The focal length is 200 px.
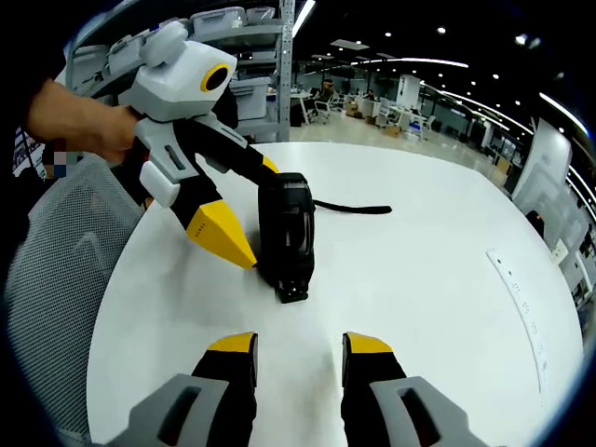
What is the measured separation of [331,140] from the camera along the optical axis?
293.3 centimetres

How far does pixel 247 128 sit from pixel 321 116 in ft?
12.983

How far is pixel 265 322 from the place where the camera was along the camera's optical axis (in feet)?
0.522

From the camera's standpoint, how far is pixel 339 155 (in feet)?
1.486

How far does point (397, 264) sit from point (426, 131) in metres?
5.320

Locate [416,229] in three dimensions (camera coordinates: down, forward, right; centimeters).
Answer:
(-1.3, 26.0, 17.3)

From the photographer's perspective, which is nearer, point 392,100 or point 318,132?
point 318,132

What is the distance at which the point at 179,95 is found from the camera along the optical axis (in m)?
0.090

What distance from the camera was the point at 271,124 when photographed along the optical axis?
0.865 meters

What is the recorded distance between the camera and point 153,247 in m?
0.212

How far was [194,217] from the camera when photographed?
10.5cm

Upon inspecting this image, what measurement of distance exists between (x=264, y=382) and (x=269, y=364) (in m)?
0.016

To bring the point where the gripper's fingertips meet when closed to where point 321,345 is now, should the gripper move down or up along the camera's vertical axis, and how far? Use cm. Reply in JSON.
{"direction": "down", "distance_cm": 2.8}

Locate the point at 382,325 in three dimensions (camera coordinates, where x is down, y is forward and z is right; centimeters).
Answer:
(8.1, 15.9, 7.5)

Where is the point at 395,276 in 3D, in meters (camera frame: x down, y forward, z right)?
(0.042, 0.200, 0.105)

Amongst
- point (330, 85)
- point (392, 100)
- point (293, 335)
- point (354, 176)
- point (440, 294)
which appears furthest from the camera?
point (392, 100)

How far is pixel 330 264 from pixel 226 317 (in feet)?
0.389

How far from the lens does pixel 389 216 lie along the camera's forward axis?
27.7cm

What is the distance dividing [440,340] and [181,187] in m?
0.252

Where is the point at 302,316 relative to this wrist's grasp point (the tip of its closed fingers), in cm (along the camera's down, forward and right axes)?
(0.7, 4.0, -0.3)

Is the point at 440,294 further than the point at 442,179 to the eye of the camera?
No

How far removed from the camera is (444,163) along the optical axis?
0.561 m

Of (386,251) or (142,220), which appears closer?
(386,251)

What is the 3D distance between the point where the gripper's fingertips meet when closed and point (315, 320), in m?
0.039

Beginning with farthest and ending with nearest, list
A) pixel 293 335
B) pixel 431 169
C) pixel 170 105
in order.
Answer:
pixel 431 169
pixel 293 335
pixel 170 105

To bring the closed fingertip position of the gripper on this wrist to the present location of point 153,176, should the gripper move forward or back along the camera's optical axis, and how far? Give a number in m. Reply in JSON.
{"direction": "back", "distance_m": 0.036}

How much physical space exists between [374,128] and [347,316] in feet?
16.067
